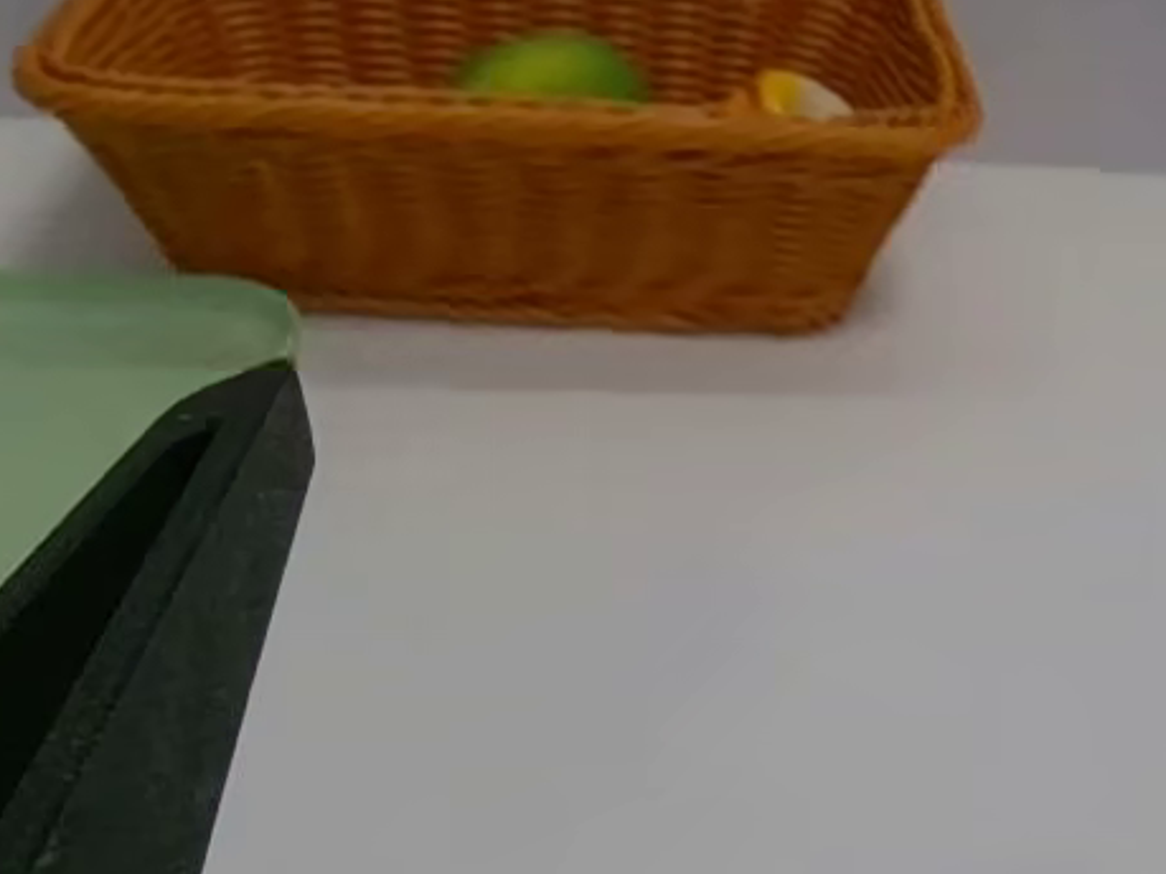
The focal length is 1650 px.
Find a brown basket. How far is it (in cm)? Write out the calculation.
Position in the image: (725, 196)
Edge pixels: (29, 98), (942, 151)
Apparent size = √((942 − 29)² + (151 − 98)²) = 915 px
True size ≈ 26.0 cm
Distance = focal length × true size ÷ apparent size = 1650 × 26.0 ÷ 915 = 46.9 cm
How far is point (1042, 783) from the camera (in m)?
0.377
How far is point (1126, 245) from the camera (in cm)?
63.3
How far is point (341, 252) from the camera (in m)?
0.521
